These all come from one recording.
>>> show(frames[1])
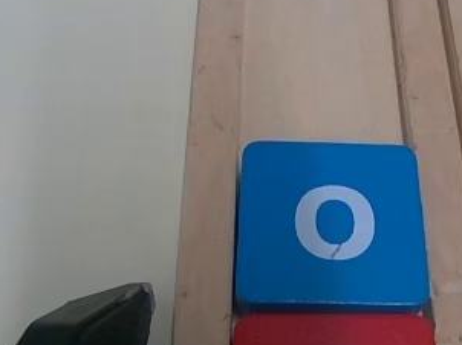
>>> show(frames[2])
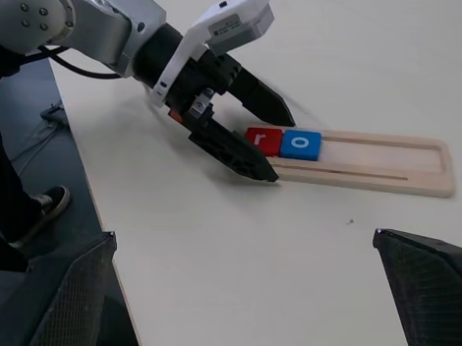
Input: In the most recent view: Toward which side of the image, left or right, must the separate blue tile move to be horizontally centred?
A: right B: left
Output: B
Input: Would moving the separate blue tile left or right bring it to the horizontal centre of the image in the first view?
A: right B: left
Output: B
